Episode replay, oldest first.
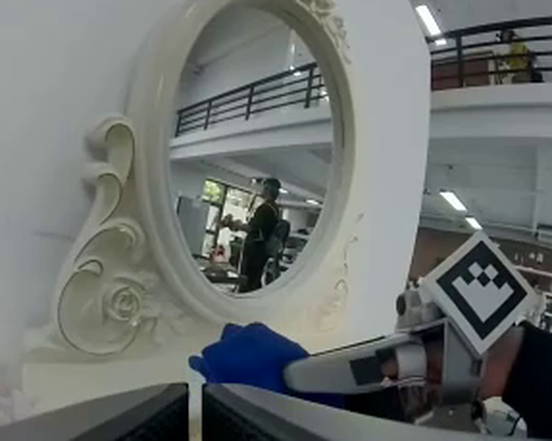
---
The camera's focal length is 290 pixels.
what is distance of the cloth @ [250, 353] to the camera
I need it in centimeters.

21.5 cm

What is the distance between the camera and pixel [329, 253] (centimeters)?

66.2 cm

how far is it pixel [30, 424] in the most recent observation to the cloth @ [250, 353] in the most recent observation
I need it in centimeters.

17.8 cm

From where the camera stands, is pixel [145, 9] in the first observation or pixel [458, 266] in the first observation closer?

pixel [458, 266] in the first observation

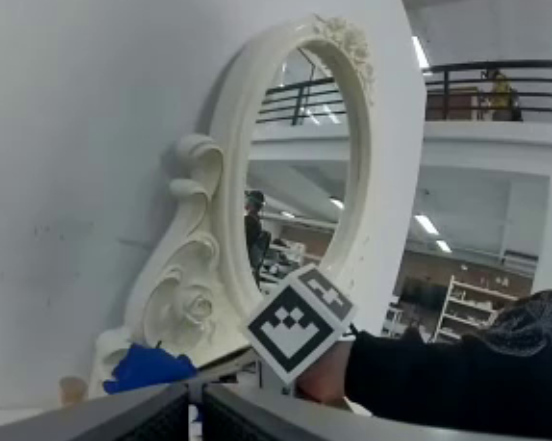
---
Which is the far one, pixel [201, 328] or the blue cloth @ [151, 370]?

pixel [201, 328]

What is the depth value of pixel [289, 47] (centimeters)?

47.8 cm

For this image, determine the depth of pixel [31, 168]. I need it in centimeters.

25.9 cm

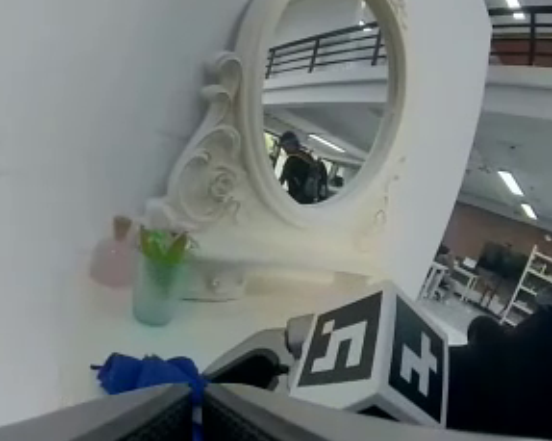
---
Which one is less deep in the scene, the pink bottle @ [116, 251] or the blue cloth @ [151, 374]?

the blue cloth

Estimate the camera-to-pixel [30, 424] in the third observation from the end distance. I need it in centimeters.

5.0 cm

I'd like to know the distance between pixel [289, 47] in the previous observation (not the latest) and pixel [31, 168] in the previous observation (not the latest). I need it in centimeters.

44.9 cm

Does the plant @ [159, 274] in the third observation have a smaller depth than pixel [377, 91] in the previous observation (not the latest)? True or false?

true

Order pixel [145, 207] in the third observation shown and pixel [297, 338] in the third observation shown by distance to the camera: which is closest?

pixel [297, 338] in the third observation shown

